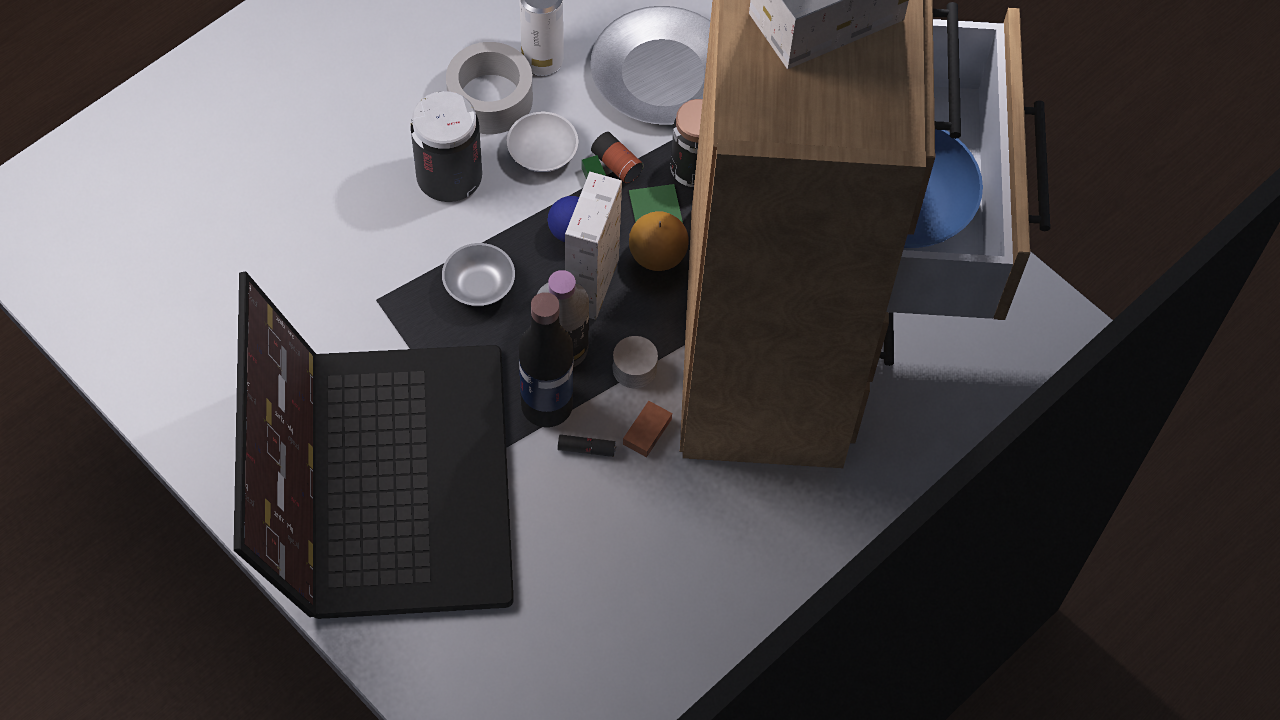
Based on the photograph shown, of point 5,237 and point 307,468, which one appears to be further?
point 5,237

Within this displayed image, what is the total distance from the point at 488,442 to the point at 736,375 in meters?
0.333

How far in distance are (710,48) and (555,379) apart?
1.346ft

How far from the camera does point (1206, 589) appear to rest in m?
3.095

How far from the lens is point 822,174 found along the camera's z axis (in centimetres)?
181.7

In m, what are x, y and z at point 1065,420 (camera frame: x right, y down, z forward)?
(0.415, 0.059, 1.993)

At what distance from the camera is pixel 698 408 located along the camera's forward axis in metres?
2.229

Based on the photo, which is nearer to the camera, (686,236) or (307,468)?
(307,468)

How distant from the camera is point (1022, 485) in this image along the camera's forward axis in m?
2.070

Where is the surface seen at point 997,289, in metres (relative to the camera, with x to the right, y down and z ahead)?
(0.354, -0.070, 2.024)

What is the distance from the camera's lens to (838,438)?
7.461 feet

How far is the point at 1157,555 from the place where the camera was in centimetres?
311.9

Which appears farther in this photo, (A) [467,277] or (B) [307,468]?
(A) [467,277]

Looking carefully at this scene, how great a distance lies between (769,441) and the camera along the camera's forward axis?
2.290m

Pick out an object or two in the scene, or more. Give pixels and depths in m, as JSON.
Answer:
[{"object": "plate", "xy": [652, 62], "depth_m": 2.602}, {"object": "bottle", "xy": [546, 365], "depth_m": 2.227}]

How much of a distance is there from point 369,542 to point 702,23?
817 millimetres

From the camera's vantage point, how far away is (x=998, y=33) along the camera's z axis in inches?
83.20

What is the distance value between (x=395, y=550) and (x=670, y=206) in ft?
1.824
